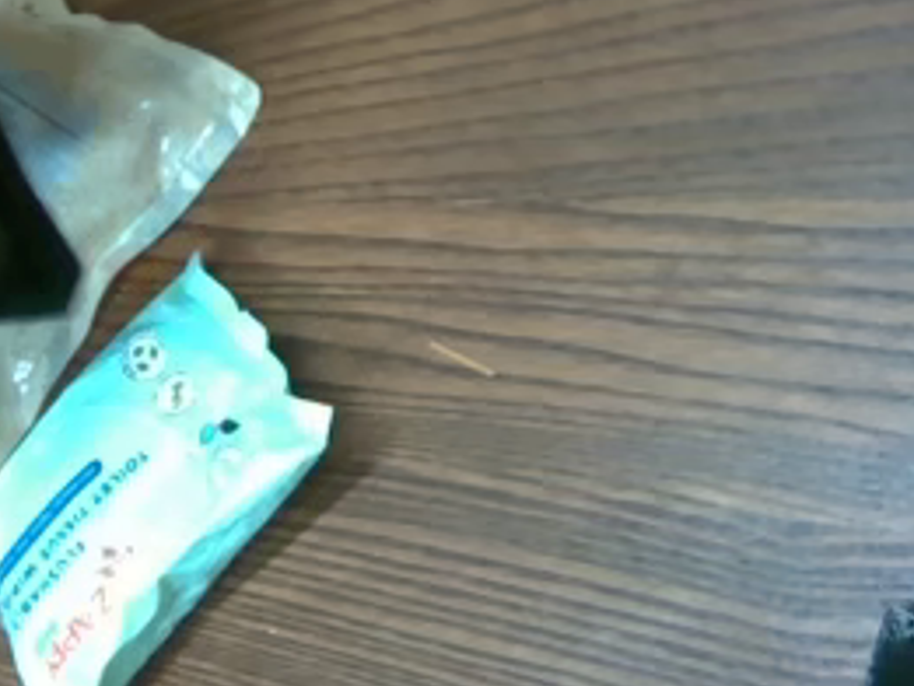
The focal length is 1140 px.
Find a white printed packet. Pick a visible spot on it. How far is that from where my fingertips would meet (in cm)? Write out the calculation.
Where the fingertips would meet: pixel (305, 663), depth ≈ 9.5 cm
White printed packet: pixel (173, 446), depth ≈ 29.9 cm
Forward = object depth - fingertip depth = 29.9 - 9.5 = 20.4 cm
Right of the fingertips ≈ -3.5 cm
Down from the fingertips ≈ 1.8 cm
Total distance = √(forward² + right² + down²) = √(20.4² + (-3.5)² + 1.8²) = 20.8 cm
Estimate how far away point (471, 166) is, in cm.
31.0
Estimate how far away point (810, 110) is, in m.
0.268
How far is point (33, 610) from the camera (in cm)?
30.3
